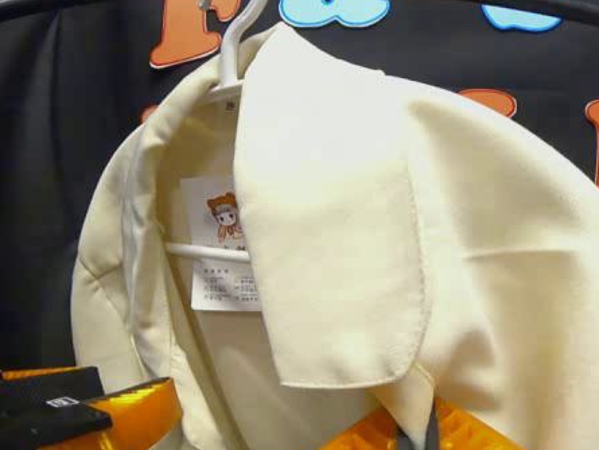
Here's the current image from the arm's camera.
Input: Nearer to camera: the surface at (x=89, y=111), or the surface at (x=580, y=403)?
Output: the surface at (x=580, y=403)
Input: Depth reading at the surface at (x=595, y=239)? A rough figure will do.
Output: 13 cm
Input: Of the surface at (x=197, y=37) and the surface at (x=497, y=43), which has the smaller depth?
Output: the surface at (x=497, y=43)
Input: Let me know the depth of the surface at (x=123, y=73). A rough figure will do.
Output: 94 cm
Input: How far is the surface at (x=89, y=111) to the surface at (x=595, y=239)? A rough figure will do.
Output: 112 cm
Input: At what distance from the camera does the surface at (x=50, y=301) appear? A rough figure will do.
Output: 109 cm
Input: What distance is there between the surface at (x=497, y=43) and the surface at (x=197, y=37)? A rough figure will do.
Output: 66 cm
